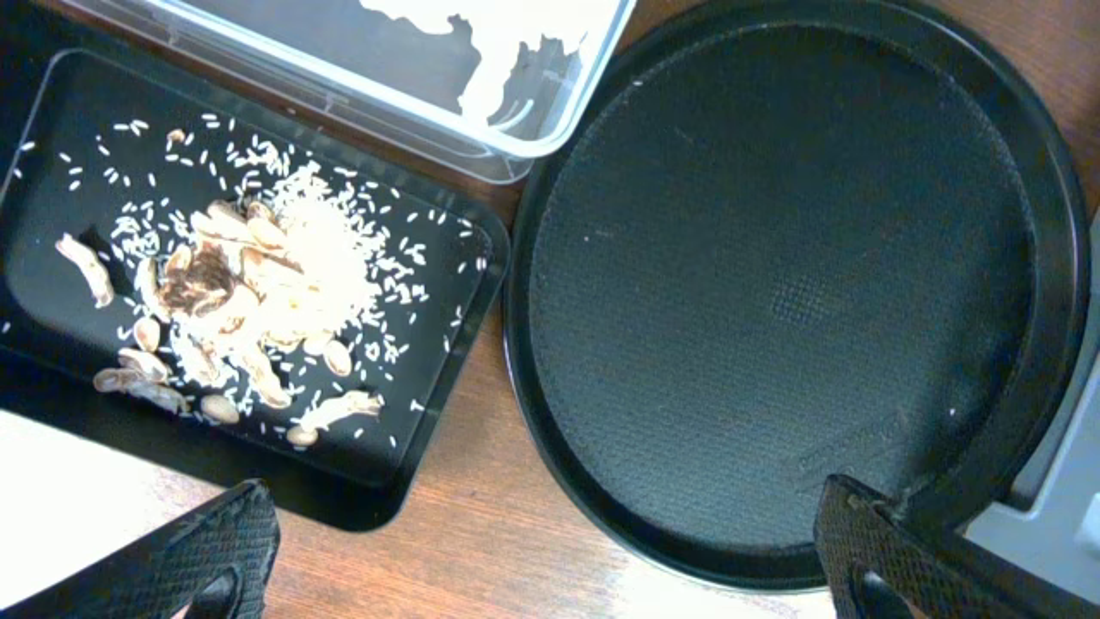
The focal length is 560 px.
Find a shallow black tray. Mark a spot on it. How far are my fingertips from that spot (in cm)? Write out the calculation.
Where the fingertips would meet: pixel (546, 508), depth ~ 9.5 cm
Shallow black tray: pixel (86, 85), depth ~ 28.9 cm
Ahead = object depth - fingertip depth = 28.9 - 9.5 = 19.4 cm
Right of the fingertips ~ -24.3 cm
Down from the fingertips ~ -15.2 cm
Distance = sqrt(ahead**2 + right**2 + down**2) = sqrt(19.4**2 + (-24.3)**2 + (-15.2)**2) = 34.6 cm
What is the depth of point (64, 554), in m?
0.318
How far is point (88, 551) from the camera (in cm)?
31.9
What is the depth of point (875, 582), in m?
0.082
